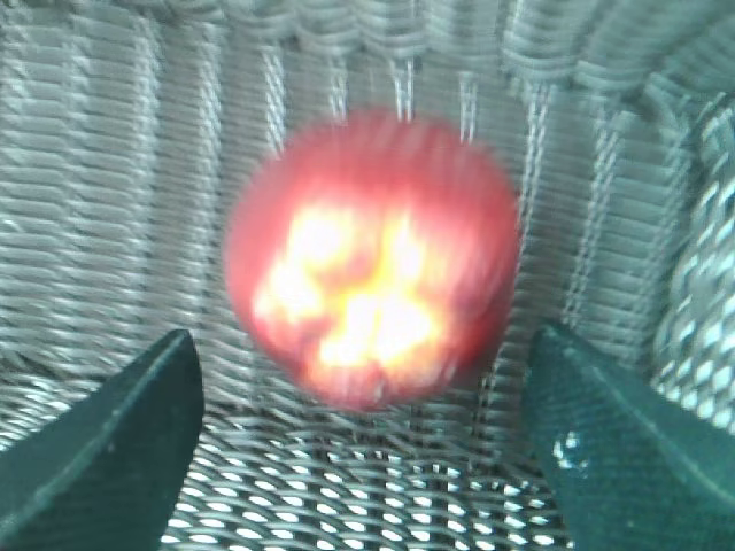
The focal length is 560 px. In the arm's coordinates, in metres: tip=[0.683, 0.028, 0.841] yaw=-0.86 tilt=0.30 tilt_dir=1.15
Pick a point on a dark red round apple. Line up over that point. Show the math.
Dark red round apple: at (371, 247)
Where the gripper would land: (384, 309)
Gap right in the image: about 0.001 m
Gap up in the image: about 0.028 m
Image right, in the arm's axes = (cos(yaw), sin(yaw)) = (cos(-0.86), sin(-0.86)) = (0.652, -0.758)
Image up, in the arm's axes = (-sin(yaw), cos(yaw)) = (0.758, 0.652)
Move = gap right * image right + gap up * image up = 0.001 * (0.652, -0.758) + 0.028 * (0.758, 0.652) = (0.022, 0.017) m
Target = tip + move = (0.683, 0.028) + (0.022, 0.017) = (0.705, 0.045) m
Length of the move = sqrt(0.022^2 + 0.017^2) = 0.028 m
Lined up before moving (within 0.02 m)? 0.028 >= 0.02, so no
